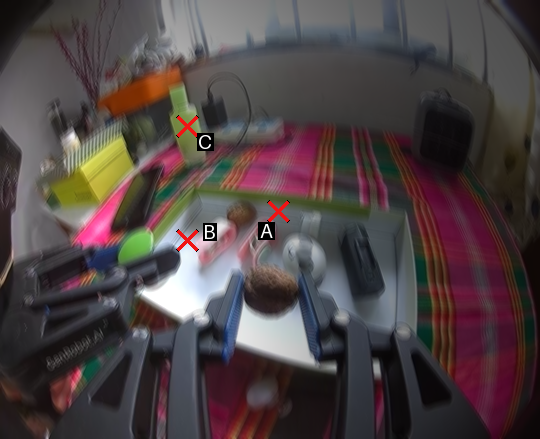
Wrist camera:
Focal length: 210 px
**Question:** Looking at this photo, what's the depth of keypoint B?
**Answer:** 8.8 inches

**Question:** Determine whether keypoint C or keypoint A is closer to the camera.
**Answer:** keypoint A

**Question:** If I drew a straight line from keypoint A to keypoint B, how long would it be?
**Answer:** 4.2 inches

